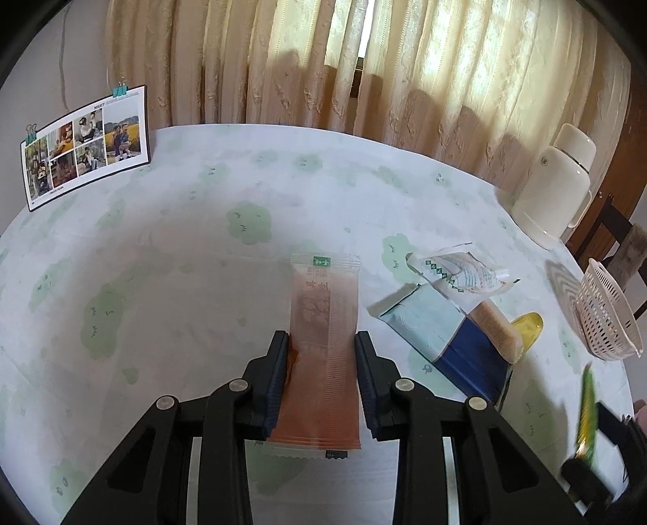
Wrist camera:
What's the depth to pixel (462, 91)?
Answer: About 55.6 cm.
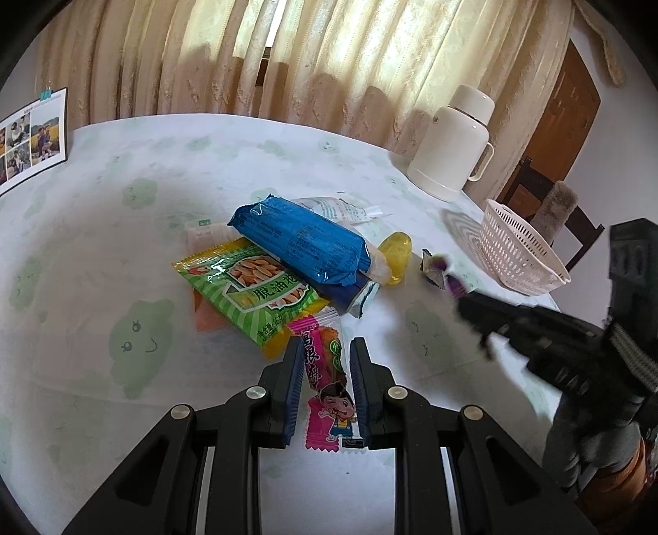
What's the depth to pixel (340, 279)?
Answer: About 15.5 cm.
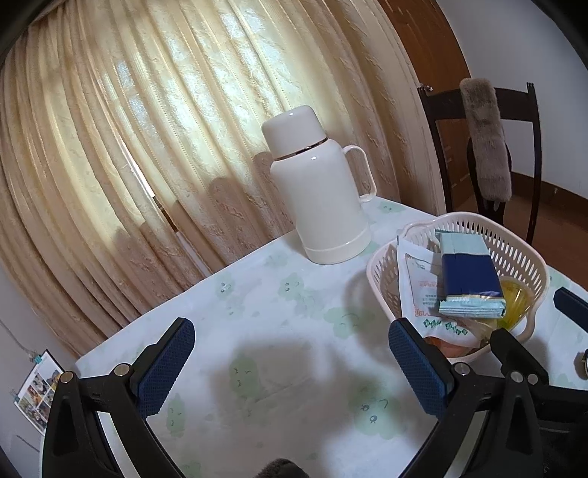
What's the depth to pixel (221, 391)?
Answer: About 23.5 cm.
